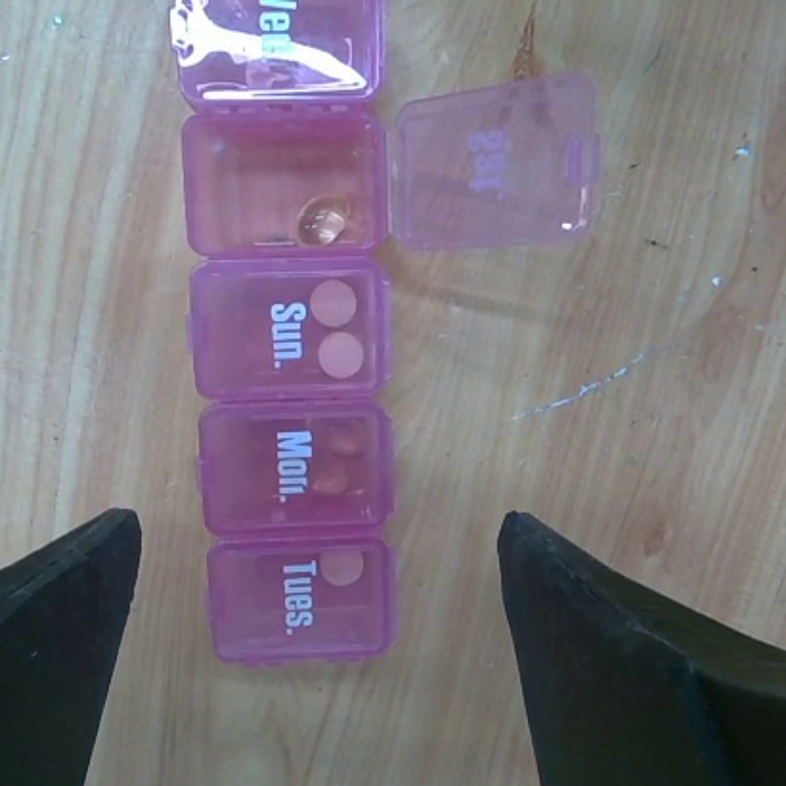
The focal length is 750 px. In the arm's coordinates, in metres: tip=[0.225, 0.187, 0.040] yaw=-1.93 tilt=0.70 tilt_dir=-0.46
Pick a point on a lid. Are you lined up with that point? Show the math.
Lid: at (287, 599)
Going straight down, the gripper lands at: (314, 521)
Offset right in the picture ≈ -0.006 m
Offset up in the picture ≈ -0.017 m
Picture right, in the arm's axes = (cos(yaw), sin(yaw)) = (cos(-1.93), sin(-1.93)) = (-0.352, -0.936)
Picture up, in the arm's axes = (-sin(yaw), cos(yaw)) = (0.936, -0.352)
Move = offset right × picture right + offset up × picture up = -0.006 × (-0.352, -0.936) + (-0.017) × (0.936, -0.352) = (-0.014, 0.012) m
Goal = tip + move = (0.225, 0.187) + (-0.014, 0.012) = (0.211, 0.199) m
Distance to move = √((-0.014)² + 0.012²) = 0.018 m
Lined up (within 0.02 m)? 0.018 < 0.02, so yes
